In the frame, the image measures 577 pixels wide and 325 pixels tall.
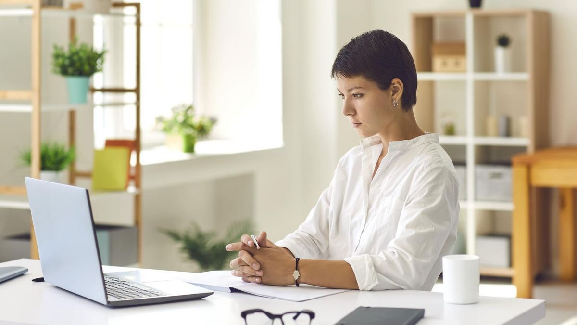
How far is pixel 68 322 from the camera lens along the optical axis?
165 cm

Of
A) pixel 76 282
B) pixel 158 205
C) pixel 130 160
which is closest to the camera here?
pixel 76 282

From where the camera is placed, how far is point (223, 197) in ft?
16.5

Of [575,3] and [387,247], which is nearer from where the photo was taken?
[387,247]

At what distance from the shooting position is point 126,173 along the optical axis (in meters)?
3.62

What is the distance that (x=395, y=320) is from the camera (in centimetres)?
157

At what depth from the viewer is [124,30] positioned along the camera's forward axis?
4.48 m

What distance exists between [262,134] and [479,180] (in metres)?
1.39

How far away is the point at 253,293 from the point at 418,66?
3683 mm

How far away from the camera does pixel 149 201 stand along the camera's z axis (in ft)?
14.6

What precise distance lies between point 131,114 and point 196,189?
1.91 ft

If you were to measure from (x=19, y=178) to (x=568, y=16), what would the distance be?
11.6ft

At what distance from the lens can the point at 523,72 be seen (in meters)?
5.27

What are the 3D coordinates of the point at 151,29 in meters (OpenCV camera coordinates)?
(-0.80, -0.78, 4.79)

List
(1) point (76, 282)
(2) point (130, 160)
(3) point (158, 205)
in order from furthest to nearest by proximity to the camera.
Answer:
(3) point (158, 205), (2) point (130, 160), (1) point (76, 282)

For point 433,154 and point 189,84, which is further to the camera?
point 189,84

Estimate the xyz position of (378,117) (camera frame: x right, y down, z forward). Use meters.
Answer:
(0.24, -0.12, 2.18)

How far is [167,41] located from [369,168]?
113 inches

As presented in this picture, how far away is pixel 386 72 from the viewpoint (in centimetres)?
215

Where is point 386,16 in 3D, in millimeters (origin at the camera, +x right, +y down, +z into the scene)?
(683, -1012, 5703)

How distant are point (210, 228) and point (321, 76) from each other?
1296 millimetres

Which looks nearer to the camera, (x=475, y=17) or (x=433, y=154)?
(x=433, y=154)

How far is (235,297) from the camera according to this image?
187cm
